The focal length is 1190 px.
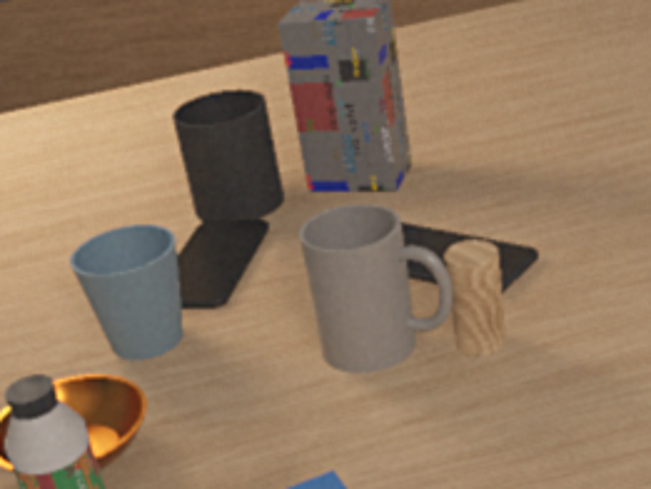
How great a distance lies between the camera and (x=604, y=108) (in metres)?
1.248

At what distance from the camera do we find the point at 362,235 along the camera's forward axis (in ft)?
2.979

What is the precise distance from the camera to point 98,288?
2.983 ft

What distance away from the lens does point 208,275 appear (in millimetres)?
1040

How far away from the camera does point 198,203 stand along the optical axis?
1.147 meters

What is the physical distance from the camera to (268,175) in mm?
1136

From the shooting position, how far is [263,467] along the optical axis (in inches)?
31.50

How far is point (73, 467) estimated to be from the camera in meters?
0.726
